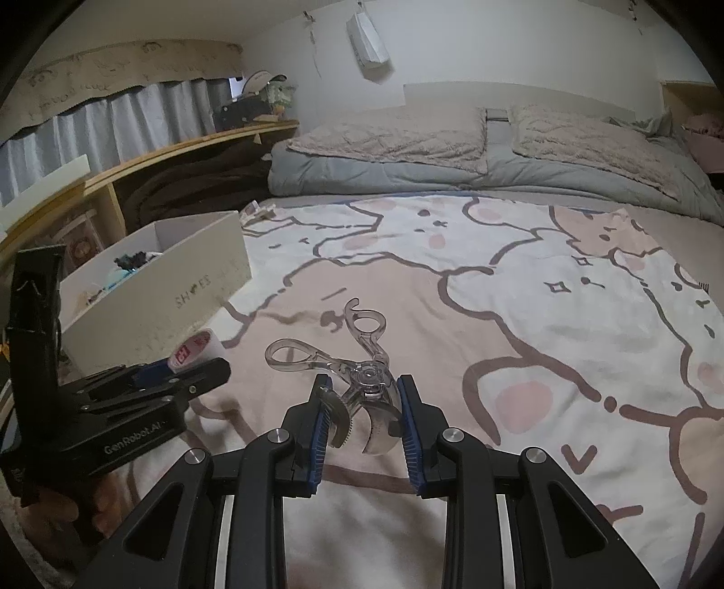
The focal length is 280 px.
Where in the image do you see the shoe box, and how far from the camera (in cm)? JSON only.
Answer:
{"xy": [180, 290], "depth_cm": 28.8}

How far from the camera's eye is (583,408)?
0.465ft

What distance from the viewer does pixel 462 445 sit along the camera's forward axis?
0.072 m

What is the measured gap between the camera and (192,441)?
0.575 ft

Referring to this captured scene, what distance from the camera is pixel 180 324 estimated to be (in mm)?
294

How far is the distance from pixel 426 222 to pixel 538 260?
22.0 cm

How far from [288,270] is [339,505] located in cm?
34.9

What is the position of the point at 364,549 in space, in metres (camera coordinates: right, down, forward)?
(0.000, 0.121, 0.105)

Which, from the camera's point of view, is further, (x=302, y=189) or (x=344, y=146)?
(x=302, y=189)

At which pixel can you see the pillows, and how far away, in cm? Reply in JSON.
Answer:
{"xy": [398, 136], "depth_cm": 80.1}

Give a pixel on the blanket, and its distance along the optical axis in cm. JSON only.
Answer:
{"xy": [543, 317], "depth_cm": 22.6}

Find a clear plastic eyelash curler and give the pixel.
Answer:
(358, 370)

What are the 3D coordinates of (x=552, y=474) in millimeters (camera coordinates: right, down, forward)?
(52, 45, 55)

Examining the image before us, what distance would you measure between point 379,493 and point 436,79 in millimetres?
1370

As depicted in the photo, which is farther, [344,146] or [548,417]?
[344,146]

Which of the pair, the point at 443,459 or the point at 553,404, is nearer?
the point at 443,459

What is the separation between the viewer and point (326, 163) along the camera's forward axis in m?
0.836

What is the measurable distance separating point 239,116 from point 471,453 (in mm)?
1495

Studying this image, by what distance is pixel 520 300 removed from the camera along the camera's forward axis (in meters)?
0.255

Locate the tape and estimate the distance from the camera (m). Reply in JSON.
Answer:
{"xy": [200, 346], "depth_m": 0.177}

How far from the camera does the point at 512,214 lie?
45.1 centimetres

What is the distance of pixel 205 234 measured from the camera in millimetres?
311
